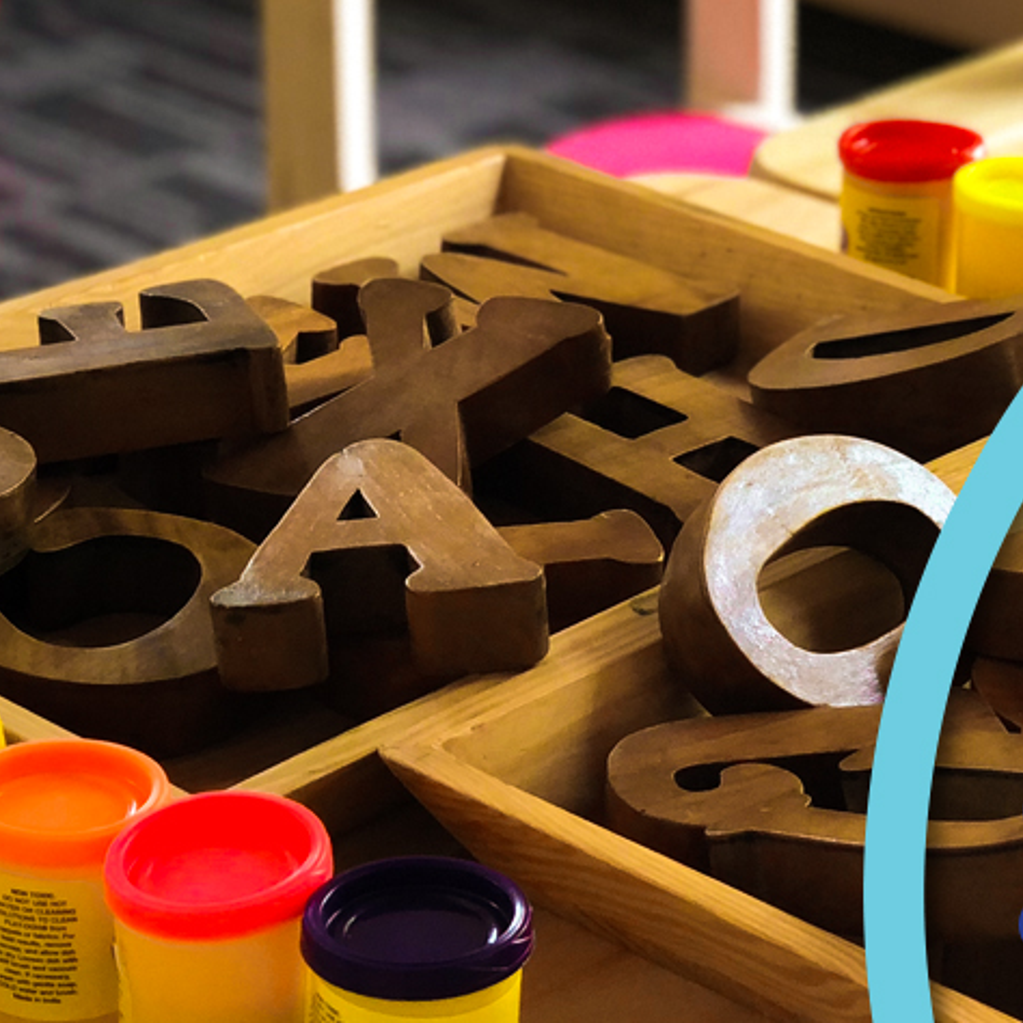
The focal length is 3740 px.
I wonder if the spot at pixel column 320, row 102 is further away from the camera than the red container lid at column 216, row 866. yep
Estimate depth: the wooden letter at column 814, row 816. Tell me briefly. Close to 1.064 m.
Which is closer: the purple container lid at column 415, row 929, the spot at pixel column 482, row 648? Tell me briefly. The purple container lid at column 415, row 929 sits closer.
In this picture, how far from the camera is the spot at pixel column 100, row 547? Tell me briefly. Roughly 1.218 m from the viewpoint.
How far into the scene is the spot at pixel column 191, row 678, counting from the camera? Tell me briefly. 1.140 m, roughly.
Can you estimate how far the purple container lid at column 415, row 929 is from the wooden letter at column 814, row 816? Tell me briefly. Around 0.131 m.
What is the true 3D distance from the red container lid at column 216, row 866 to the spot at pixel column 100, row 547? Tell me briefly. approx 0.226 m
